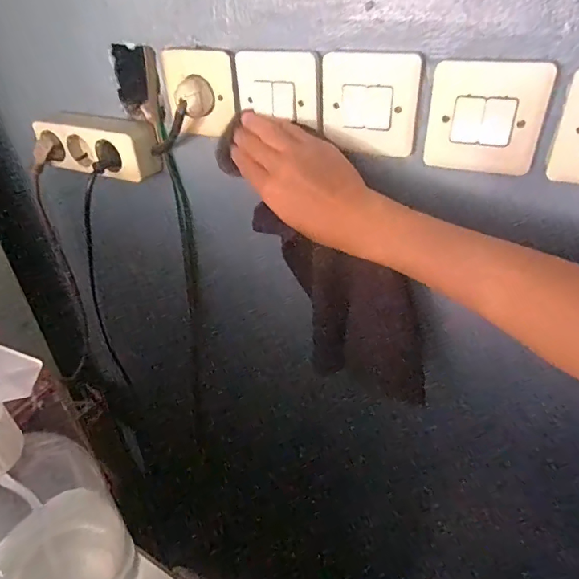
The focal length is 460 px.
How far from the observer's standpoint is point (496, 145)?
0.359m

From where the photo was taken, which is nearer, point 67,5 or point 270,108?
point 270,108

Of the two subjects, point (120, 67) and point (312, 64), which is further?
point (120, 67)

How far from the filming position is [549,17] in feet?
1.041

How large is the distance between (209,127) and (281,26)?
0.115 meters

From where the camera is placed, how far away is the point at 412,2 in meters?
0.344

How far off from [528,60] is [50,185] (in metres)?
0.593

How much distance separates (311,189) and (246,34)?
0.530ft

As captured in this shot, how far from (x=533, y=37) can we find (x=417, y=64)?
0.247 feet

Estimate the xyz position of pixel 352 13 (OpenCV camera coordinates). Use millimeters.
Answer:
(47, -213, 364)

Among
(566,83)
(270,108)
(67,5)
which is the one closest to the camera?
(566,83)

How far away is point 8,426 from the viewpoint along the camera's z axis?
0.175 meters

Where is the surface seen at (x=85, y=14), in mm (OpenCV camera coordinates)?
(-214, -284, 472)

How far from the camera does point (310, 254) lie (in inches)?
17.47

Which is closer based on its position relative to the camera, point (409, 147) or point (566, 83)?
point (566, 83)

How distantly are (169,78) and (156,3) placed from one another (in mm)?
65

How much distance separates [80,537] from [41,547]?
2.1 cm

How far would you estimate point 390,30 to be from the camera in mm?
359

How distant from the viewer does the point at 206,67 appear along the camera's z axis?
17.21 inches

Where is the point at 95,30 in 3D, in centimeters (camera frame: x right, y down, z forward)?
(-20.6, -27.1, 47.8)

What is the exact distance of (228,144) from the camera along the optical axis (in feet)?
1.446

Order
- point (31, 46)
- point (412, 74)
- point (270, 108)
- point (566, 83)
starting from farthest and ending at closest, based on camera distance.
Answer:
point (31, 46), point (270, 108), point (412, 74), point (566, 83)

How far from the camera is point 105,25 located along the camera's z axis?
0.471 meters
